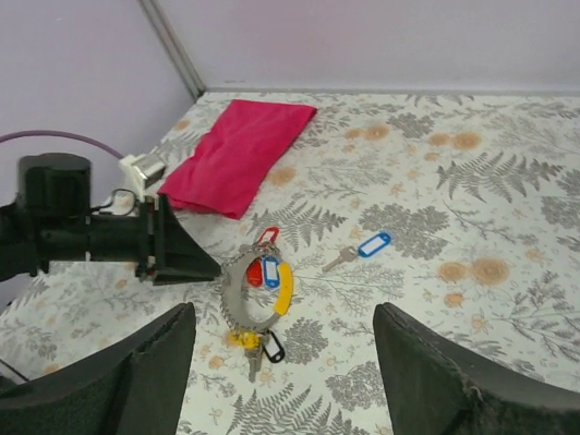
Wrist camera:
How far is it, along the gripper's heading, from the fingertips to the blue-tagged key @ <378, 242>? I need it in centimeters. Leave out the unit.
29.9
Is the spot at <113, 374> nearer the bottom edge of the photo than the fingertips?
yes
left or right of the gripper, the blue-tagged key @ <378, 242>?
right
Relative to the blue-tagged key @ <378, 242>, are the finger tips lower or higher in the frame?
lower
